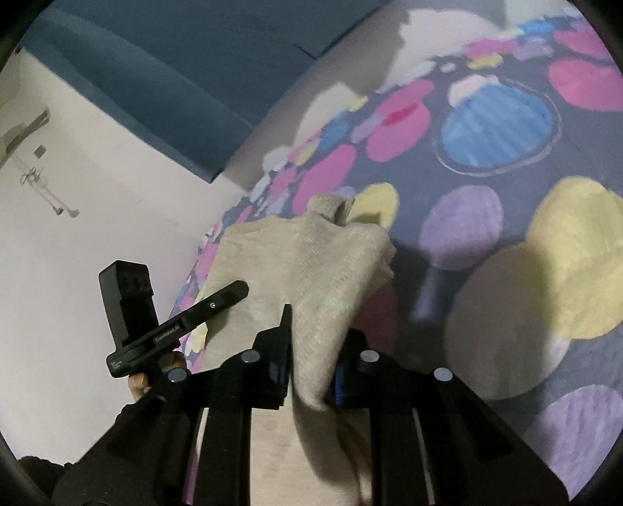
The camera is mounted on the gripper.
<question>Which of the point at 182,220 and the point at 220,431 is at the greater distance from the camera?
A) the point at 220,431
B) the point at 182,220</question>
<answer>B</answer>
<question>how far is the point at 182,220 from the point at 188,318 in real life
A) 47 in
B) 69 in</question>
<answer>A</answer>
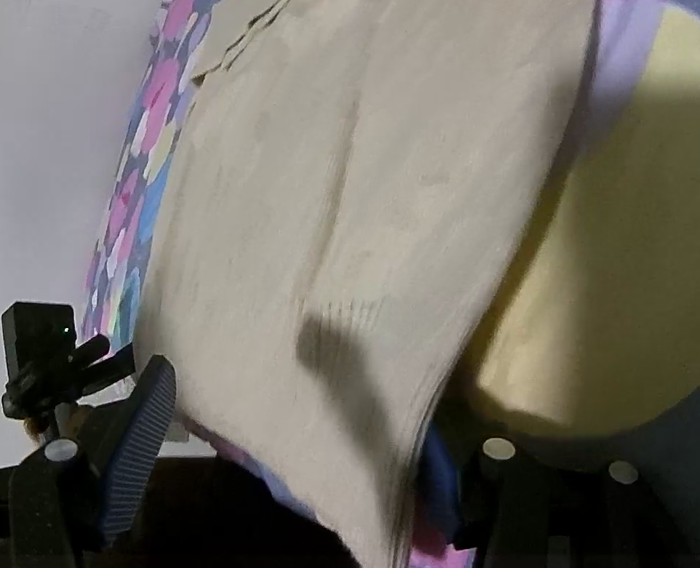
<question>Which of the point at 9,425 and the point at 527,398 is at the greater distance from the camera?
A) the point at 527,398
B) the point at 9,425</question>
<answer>B</answer>
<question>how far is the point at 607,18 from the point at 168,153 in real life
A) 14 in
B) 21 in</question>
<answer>B</answer>
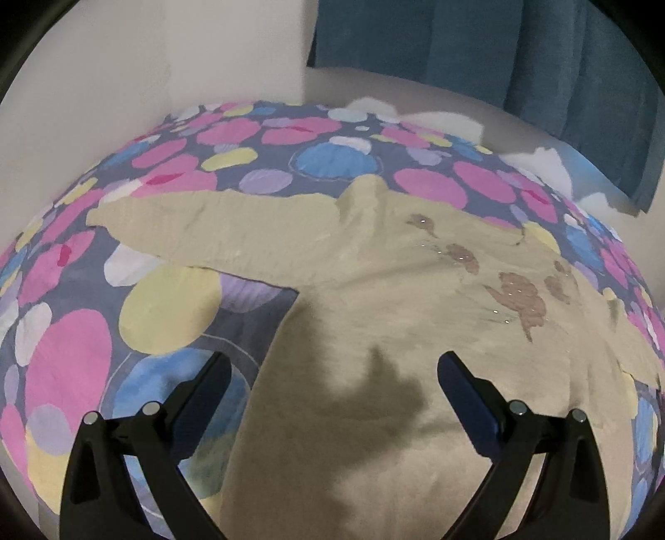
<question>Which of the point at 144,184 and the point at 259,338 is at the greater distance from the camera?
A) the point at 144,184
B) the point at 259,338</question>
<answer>A</answer>
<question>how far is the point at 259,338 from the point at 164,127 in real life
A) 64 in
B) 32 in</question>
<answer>B</answer>
